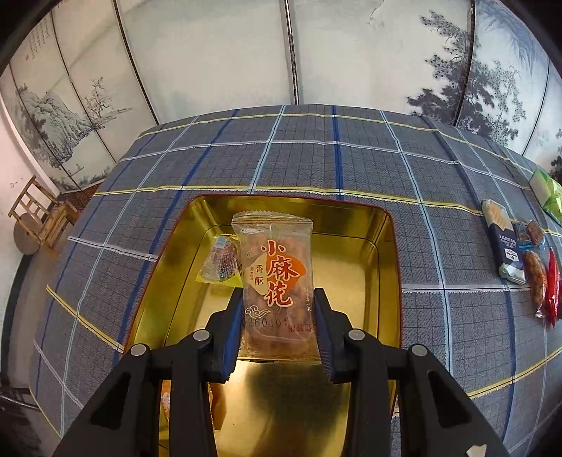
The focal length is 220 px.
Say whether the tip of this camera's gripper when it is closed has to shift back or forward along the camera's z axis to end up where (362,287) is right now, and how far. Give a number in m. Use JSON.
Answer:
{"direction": "forward", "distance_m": 0.044}

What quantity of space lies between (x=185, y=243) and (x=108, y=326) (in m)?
0.143

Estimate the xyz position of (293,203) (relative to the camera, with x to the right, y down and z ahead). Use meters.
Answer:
(0.011, -0.029, 0.174)

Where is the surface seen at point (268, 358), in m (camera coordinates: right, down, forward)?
(-0.006, 0.064, 0.103)

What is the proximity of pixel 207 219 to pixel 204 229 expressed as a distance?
1.2 cm

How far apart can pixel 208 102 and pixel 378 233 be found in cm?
64.4

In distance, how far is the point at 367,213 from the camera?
16.5 centimetres

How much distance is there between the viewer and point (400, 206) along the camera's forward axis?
219mm

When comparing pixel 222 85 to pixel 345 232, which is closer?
pixel 345 232

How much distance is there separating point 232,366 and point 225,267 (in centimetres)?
11.2

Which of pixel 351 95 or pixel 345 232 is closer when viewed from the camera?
pixel 345 232

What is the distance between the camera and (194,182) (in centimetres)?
28.0

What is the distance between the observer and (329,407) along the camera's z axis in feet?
0.402

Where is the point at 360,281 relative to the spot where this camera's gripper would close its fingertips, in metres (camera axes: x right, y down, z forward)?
(0.071, 0.003, 0.047)

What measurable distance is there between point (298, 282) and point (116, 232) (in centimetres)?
28.0

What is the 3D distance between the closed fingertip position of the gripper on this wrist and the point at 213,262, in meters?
0.074

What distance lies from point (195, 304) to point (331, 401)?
0.467ft

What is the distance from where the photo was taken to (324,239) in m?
0.202

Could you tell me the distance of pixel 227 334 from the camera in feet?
0.250

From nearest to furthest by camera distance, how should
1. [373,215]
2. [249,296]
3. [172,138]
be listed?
[249,296] → [373,215] → [172,138]

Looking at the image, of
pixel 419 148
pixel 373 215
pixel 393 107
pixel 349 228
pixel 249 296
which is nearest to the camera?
pixel 249 296

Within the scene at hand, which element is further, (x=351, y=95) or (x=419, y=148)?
(x=351, y=95)

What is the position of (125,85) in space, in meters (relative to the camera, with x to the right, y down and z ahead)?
(-0.554, -0.549, 0.474)

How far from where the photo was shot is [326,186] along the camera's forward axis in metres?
0.246

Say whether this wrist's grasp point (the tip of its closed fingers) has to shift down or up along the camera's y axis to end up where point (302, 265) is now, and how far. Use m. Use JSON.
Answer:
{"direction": "up", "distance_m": 0.019}

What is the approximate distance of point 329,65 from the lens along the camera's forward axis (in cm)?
41.7

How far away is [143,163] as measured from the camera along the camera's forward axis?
349 millimetres
